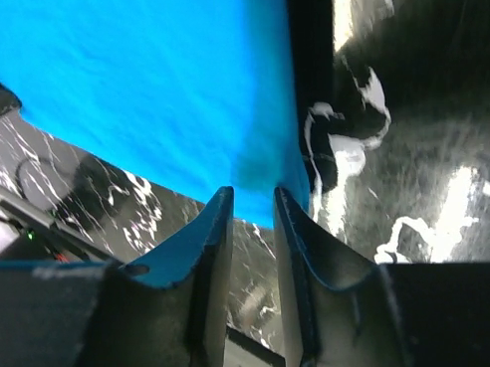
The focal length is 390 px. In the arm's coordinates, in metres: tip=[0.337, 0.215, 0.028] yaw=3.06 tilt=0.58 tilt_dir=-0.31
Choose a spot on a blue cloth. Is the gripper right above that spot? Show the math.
Blue cloth: at (129, 16)
Going straight down, the gripper lands at: (265, 177)
Error right in the picture ~ -0.059 m
Error up in the picture ~ 0.052 m
Picture right, in the arm's axes = (cos(yaw), sin(yaw)) = (cos(3.06), sin(3.06)) = (-0.997, 0.082)
Picture up, in the arm's axes = (-sin(yaw), cos(yaw)) = (-0.082, -0.997)
Move = error right * picture right + error up * picture up = -0.059 * (-0.997, 0.082) + 0.052 * (-0.082, -0.997) = (0.055, -0.057) m
New position = tip + move = (0.337, 0.215) + (0.055, -0.057) = (0.392, 0.158) m
Distance to move = sqrt(0.055**2 + (-0.057)**2) = 0.079 m
Lined up (within 0.02 m)? 0.079 >= 0.02, so no
